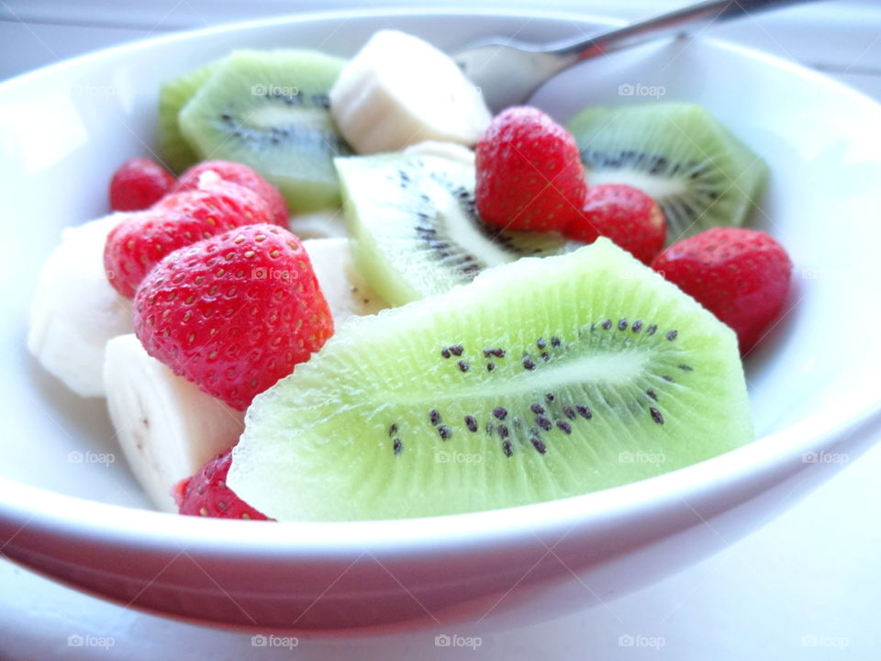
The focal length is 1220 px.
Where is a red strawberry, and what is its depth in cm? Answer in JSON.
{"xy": [233, 311], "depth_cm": 14.4}
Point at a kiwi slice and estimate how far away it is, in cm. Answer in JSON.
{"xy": [499, 396], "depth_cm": 14.4}
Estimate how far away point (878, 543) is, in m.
0.16
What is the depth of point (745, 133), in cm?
20.3
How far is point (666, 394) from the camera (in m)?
0.15
